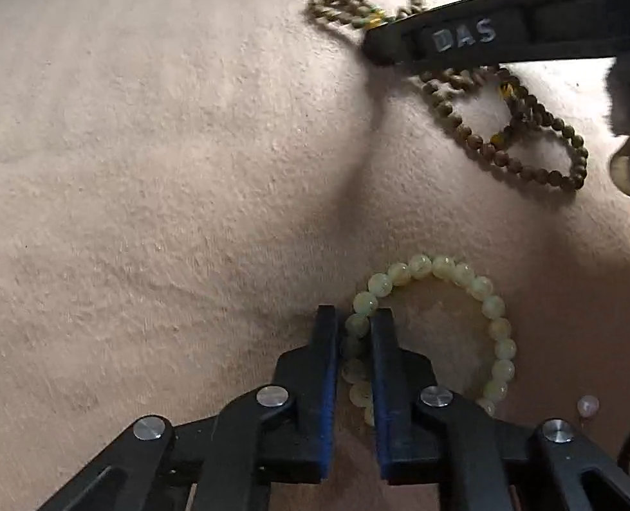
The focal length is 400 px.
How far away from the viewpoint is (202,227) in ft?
0.42

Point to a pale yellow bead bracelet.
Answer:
(490, 308)

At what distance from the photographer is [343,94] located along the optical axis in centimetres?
15.3

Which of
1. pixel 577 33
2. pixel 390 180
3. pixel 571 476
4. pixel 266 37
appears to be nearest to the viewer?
pixel 571 476

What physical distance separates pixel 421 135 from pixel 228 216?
0.264 feet

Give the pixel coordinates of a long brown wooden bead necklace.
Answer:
(516, 122)

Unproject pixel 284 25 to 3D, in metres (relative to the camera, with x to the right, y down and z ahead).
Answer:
(-0.017, -0.109, 0.166)

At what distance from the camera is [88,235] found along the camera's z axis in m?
0.12

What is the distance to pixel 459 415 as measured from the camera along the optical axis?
74mm

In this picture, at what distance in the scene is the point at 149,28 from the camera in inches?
6.33

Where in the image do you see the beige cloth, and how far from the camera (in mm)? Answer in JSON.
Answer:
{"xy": [124, 168], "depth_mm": 134}

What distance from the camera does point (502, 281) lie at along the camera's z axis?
5.07 inches

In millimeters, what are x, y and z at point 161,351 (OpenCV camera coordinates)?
(-48, 30, 114)

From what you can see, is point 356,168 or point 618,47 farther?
point 356,168

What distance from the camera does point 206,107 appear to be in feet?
0.48

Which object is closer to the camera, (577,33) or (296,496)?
(577,33)

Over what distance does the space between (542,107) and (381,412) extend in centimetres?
15.8

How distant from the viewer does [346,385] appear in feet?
0.38

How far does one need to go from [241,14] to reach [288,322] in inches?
5.87

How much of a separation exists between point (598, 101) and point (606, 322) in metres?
0.13
